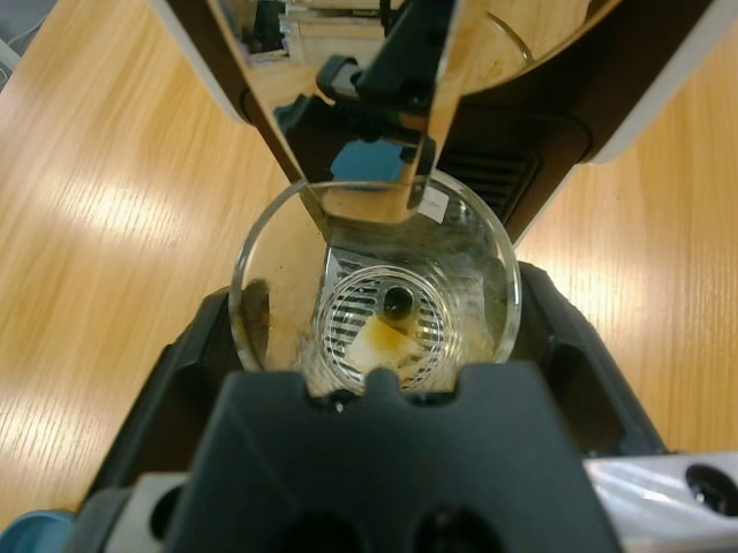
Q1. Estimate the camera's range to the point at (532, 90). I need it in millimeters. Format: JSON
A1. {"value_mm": 66}

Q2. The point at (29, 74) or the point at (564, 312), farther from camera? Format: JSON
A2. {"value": "point at (29, 74)"}

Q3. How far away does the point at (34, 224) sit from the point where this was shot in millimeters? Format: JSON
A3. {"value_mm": 232}

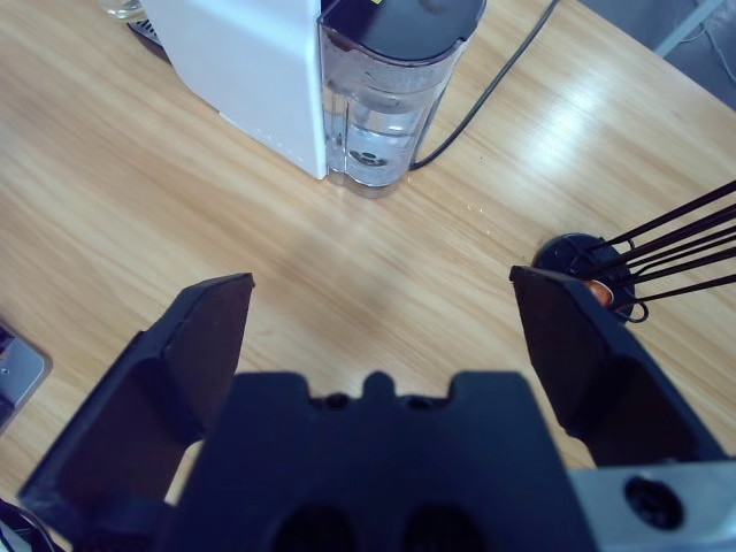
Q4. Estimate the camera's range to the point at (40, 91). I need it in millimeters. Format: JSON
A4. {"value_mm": 329}

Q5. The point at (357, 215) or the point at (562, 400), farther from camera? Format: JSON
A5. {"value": "point at (357, 215)"}

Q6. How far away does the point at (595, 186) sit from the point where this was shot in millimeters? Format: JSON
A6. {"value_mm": 383}

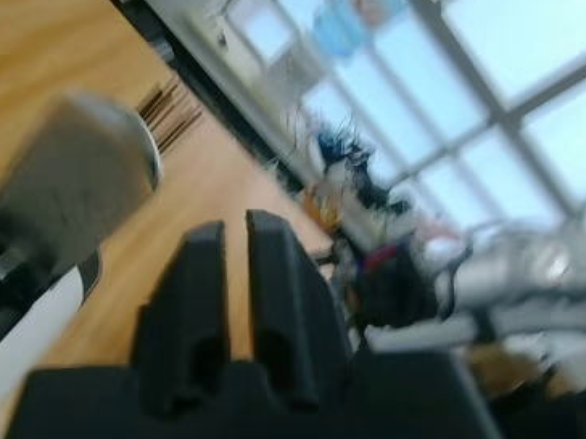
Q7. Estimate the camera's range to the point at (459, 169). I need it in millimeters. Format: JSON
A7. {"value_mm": 2663}

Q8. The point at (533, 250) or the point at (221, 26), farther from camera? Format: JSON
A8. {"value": "point at (221, 26)"}

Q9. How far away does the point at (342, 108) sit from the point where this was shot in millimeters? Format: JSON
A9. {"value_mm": 2610}

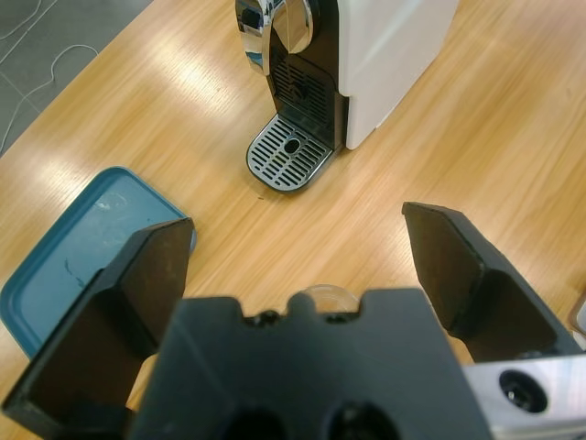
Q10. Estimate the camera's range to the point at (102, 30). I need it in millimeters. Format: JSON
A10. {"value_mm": 1505}

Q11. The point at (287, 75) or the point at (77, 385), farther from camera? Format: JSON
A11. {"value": "point at (287, 75)"}

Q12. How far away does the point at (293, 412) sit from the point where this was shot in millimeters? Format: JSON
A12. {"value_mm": 40}

